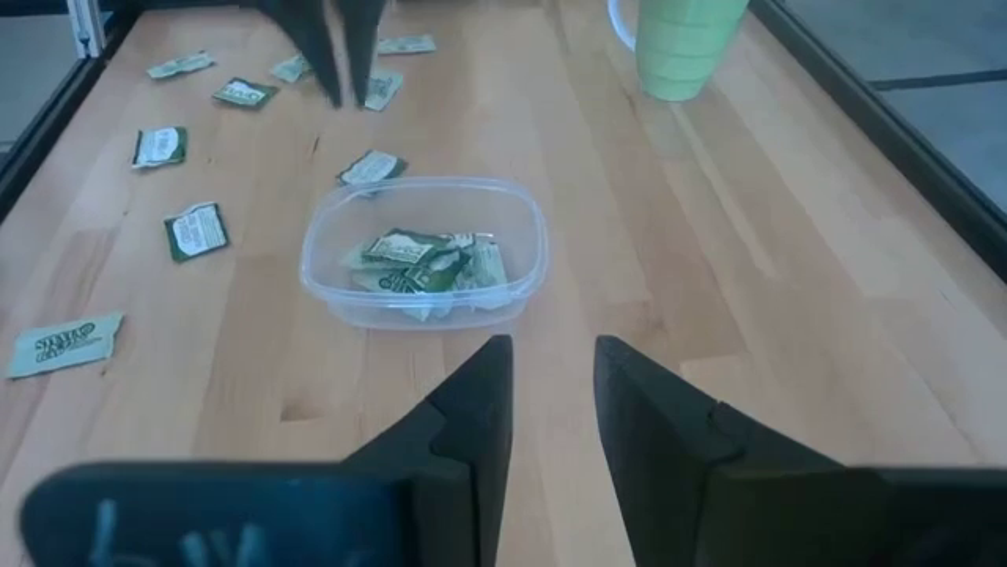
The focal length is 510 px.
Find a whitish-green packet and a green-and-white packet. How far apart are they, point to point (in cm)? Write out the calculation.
Whitish-green packet: at (74, 344), depth ≈ 31.4 cm
Green-and-white packet: at (197, 233), depth ≈ 37.3 cm
Gap in the image plane ≈ 8.5 cm
Depth gap = 37.3 - 31.4 = 5.9 cm
Distance = √(gap in the image plane² + depth gap²) = √(8.5² + 5.9²) = 10.3 cm
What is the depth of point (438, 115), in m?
0.464
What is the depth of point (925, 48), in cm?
221.2
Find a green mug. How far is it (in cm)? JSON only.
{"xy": [686, 29], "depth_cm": 41.3}
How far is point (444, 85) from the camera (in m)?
0.495
